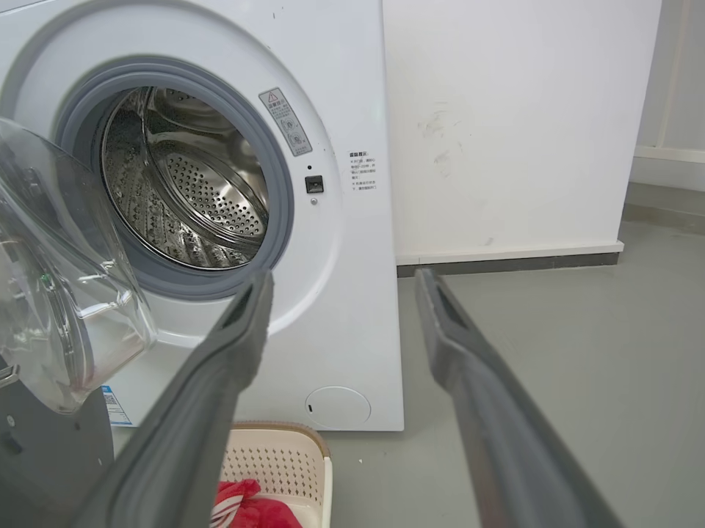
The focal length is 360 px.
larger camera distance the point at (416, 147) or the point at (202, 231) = the point at (416, 147)
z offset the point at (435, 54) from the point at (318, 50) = 492 mm
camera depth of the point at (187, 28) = 385 mm
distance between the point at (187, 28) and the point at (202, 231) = 512 mm
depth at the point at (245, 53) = 394 mm
